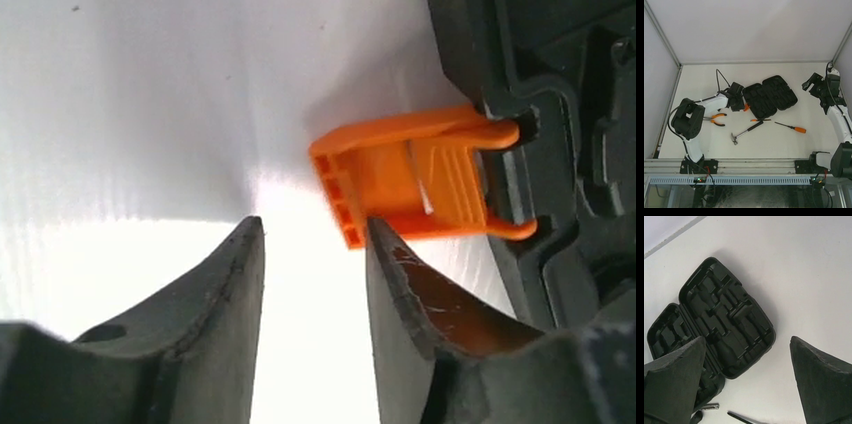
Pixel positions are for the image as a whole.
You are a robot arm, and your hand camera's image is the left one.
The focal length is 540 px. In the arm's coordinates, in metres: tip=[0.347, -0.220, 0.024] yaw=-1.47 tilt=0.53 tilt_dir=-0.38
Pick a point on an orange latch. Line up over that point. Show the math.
Orange latch: pixel (407, 171)
Going straight down, the gripper lands at: (303, 213)
Error right in the image ~ 0.027 m
Error up in the image ~ 0.015 m
Image right, in the arm's axes = (cos(yaw), sin(yaw)) = (cos(-1.47), sin(-1.47)) = (0.101, -0.995)
Image up, in the arm's axes = (-sin(yaw), cos(yaw)) = (0.995, 0.101)
Move = error right * image right + error up * image up = 0.027 * (0.101, -0.995) + 0.015 * (0.995, 0.101) = (0.018, -0.025) m
Target = tip + move = (0.347, -0.220) + (0.018, -0.025) = (0.365, -0.245) m
Length of the move = sqrt(0.018**2 + (-0.025)**2) = 0.031 m
Lined up before the move (within 0.02 m)? 0.031 >= 0.02, so no
